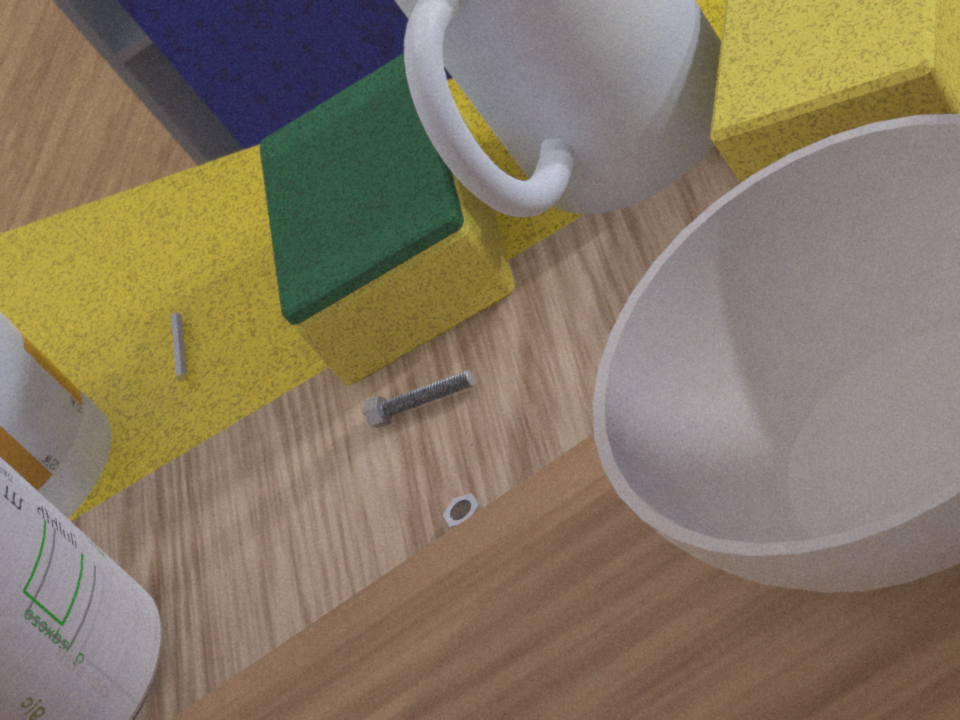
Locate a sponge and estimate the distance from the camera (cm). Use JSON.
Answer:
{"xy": [375, 229], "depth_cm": 63.1}

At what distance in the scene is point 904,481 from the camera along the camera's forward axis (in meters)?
0.490

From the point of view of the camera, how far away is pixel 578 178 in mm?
630

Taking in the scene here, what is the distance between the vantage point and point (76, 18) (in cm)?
215.3

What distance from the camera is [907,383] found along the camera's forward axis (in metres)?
0.509

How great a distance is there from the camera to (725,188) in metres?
0.617

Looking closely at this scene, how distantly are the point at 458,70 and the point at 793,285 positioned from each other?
0.138 m

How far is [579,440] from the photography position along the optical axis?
58.2cm

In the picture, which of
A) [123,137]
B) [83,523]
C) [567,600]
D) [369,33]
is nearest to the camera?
[567,600]

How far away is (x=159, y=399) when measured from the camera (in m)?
0.701

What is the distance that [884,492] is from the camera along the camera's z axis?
1.612ft

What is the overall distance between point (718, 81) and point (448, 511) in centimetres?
13.6

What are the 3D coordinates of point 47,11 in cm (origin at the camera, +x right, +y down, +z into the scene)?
(-59.8, -48.2, 303.9)

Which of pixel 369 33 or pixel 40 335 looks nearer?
pixel 40 335

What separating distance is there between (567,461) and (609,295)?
71 millimetres

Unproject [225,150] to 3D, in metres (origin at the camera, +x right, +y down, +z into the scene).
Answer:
(-0.277, -0.228, 2.392)

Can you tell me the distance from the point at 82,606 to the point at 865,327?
0.726ft

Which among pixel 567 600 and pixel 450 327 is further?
pixel 450 327
